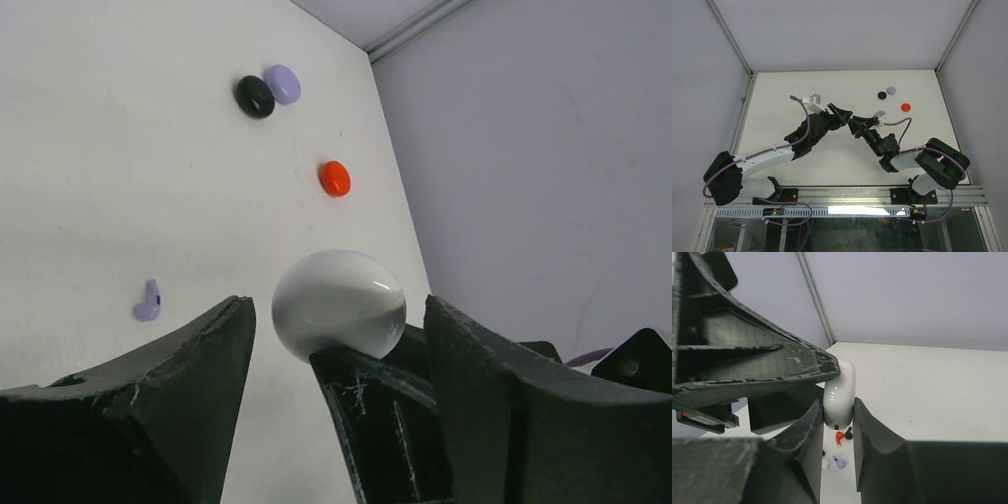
- What's the depth to the point at (379, 405)? Tell me briefly.
- It's about 15.2 cm away.
- What depth would a depth sensor at the camera report for the point at (161, 22)? Tell me briefly.
- About 39.9 cm from the camera.
- Checking: how far is the point at (73, 327) from the case at (338, 304)? Tell me briefly.
- Close to 22.3 cm.
- Estimate the distance from the camera to the case at (338, 304). Tell me briefly.
- The depth is 13.7 cm.
